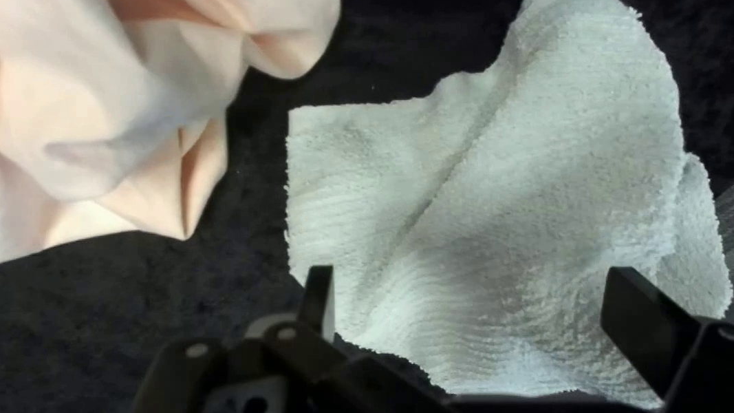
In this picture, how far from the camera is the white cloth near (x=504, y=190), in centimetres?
19.7 centimetres.

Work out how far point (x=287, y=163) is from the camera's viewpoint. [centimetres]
24.0 centimetres.

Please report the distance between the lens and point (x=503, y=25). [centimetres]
22.5 centimetres.

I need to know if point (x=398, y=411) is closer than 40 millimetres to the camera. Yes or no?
No.

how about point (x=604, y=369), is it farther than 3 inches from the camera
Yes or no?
Yes.

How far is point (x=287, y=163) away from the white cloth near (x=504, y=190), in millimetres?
102 millimetres.

